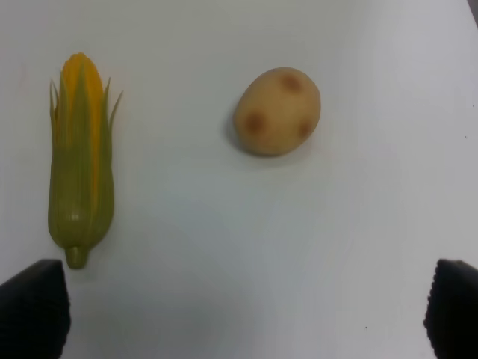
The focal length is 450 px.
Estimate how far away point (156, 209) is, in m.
0.381
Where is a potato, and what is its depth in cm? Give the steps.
Location: (278, 111)
Endpoints: (244, 145), (310, 79)
Apparent size = √((310 - 244)² + (145 - 79)²) = 93 px
Actual size ≈ 7.5 cm
Depth = focal length · actual size / apparent size = 450 · 7.5 / 93 = 36.3 cm
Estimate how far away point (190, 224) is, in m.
0.373
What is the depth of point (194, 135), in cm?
40.8
